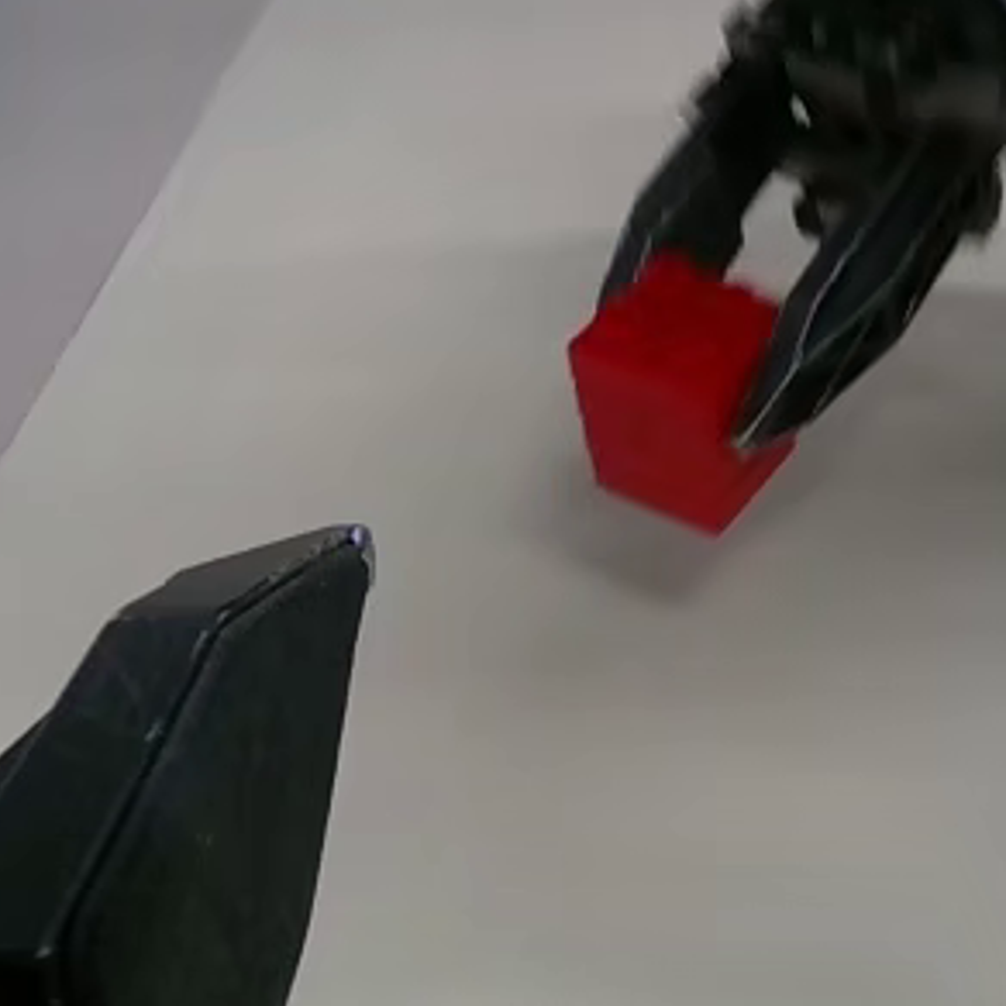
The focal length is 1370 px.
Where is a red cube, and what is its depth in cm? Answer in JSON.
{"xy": [680, 387], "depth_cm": 26.7}
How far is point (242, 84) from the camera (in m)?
0.48
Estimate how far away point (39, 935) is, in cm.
5.8
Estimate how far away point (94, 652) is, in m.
0.07
